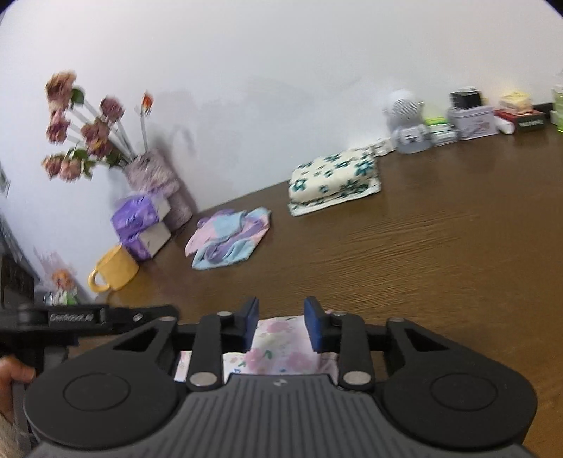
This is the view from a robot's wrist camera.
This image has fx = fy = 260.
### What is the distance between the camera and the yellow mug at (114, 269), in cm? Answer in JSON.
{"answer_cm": 53.9}

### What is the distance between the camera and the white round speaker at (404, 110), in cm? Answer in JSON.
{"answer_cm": 44.3}

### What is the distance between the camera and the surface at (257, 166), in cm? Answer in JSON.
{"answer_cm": 67.9}

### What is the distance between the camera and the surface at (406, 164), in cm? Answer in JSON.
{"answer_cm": 44.6}

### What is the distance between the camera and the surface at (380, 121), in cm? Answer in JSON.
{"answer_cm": 53.5}

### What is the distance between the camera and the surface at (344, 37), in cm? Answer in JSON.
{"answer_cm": 44.2}

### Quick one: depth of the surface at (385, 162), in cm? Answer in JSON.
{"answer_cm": 49.3}

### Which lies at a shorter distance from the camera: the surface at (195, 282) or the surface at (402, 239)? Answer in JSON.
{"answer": "surface at (402, 239)"}

